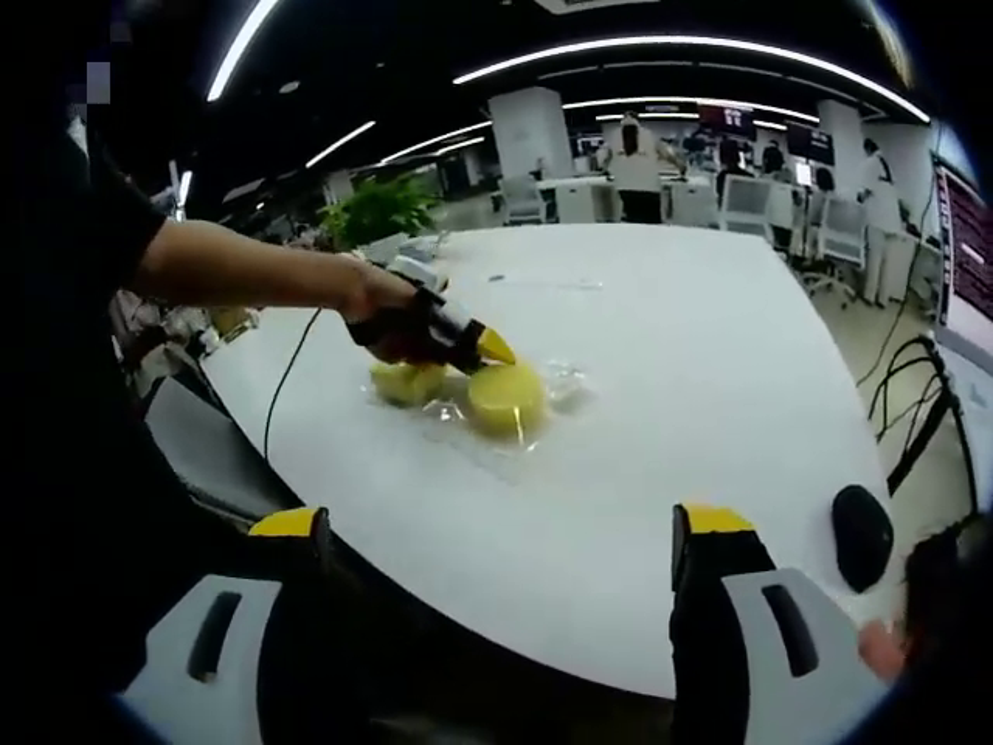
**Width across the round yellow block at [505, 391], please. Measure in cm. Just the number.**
7.4

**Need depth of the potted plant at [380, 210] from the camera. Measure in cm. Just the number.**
83.9

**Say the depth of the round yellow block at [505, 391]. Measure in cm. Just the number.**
33.1

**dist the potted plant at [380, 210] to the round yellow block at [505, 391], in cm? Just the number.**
78.9

